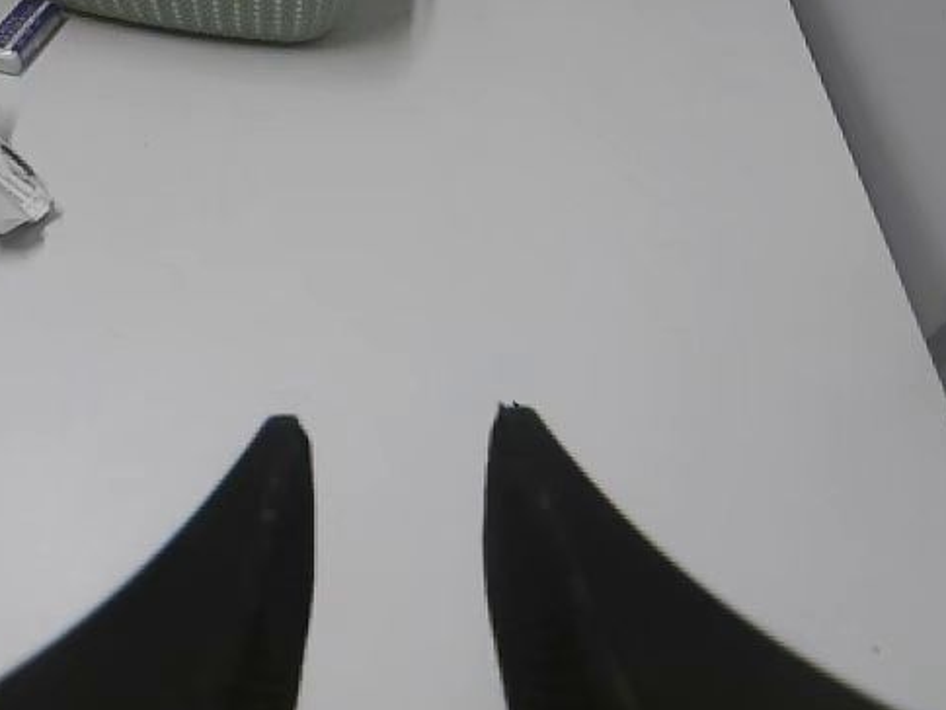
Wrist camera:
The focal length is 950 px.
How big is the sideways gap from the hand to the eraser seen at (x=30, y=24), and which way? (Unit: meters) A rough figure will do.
0.18 meters left.
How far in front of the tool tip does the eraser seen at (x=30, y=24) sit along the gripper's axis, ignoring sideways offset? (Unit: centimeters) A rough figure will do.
41 centimeters.
